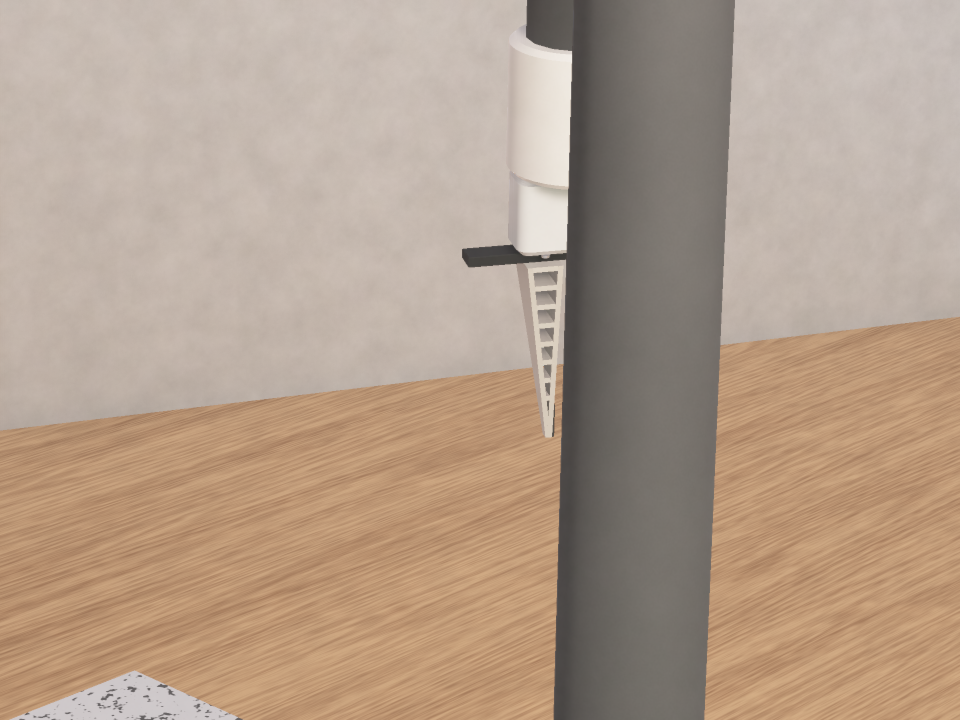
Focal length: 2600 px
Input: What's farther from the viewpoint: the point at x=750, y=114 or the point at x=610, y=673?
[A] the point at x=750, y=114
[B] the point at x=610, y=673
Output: [A] the point at x=750, y=114
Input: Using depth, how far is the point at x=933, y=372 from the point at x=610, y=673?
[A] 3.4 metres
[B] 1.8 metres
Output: [A] 3.4 metres
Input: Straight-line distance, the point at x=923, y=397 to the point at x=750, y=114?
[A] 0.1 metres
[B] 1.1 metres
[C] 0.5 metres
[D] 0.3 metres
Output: [C] 0.5 metres
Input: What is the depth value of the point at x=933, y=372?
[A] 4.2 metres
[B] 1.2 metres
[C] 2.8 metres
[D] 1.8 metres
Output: [A] 4.2 metres
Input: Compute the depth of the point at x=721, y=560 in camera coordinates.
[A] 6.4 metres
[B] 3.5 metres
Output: [B] 3.5 metres
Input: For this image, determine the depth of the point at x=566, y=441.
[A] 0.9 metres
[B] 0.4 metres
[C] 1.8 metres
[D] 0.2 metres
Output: [A] 0.9 metres
